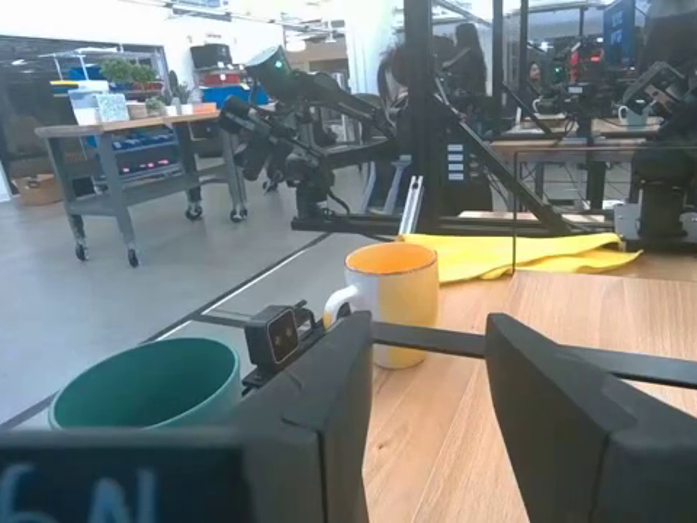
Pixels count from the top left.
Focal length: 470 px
Which is further into the scene, the surface at (153, 285) or the surface at (32, 82)?
=> the surface at (32, 82)
Measured from the camera, is the surface at (642, 406) farther than the surface at (355, 429)? True or false?
=> false
Who is nearer to the camera, the surface at (392, 448) or the surface at (272, 285)?
=> the surface at (392, 448)
distance camera the surface at (260, 356)
Measure in millimeters.
=> about 451 mm
Kindly provide the distance between the surface at (642, 406) and the surface at (355, 429). Measure in millimeters.
=> about 47 mm
What's the 3D distance the surface at (392, 448) to the surface at (32, 82), in millimeters?
=> about 5442 mm
